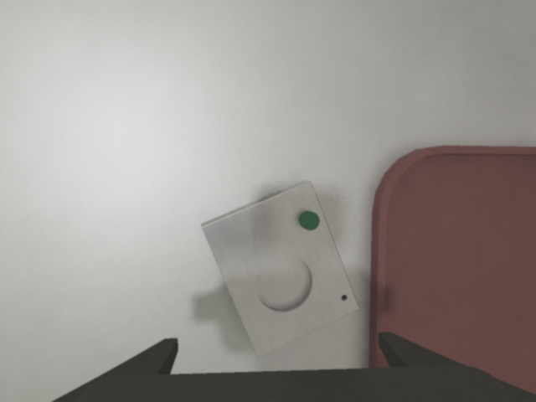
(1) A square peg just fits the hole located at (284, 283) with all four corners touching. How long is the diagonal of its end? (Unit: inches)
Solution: 1.6
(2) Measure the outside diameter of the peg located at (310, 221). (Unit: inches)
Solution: 0.5
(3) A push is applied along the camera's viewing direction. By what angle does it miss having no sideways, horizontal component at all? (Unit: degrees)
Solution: 11
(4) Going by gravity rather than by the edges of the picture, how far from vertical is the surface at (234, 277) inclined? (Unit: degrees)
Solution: 90
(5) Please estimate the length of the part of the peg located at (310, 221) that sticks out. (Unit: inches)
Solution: 0.3
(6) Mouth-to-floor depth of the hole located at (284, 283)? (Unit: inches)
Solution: 0.2
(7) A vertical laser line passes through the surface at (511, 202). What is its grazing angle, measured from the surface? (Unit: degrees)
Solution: 90
